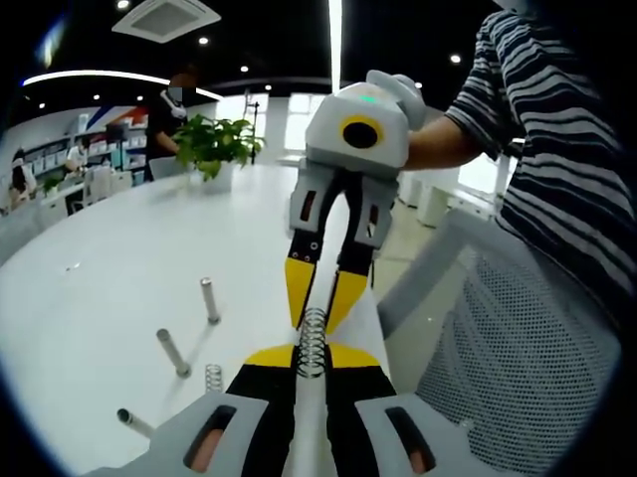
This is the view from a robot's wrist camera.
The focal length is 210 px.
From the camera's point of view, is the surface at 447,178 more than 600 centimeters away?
no

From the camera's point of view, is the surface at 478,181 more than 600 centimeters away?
no

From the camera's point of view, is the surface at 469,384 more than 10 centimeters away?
yes

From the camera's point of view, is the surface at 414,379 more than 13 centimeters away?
yes

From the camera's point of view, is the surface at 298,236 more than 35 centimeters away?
no

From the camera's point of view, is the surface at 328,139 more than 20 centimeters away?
no

